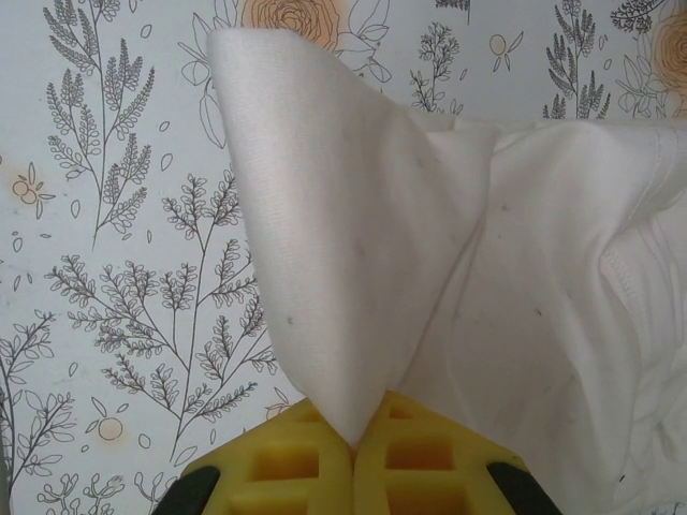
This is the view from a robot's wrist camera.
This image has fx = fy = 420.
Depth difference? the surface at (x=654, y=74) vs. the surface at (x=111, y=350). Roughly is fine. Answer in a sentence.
It's 41 mm deeper.
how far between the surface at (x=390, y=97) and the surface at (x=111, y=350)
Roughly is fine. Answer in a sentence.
I'd say 151 mm.
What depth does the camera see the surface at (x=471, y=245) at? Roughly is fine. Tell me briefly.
About 172 mm from the camera.
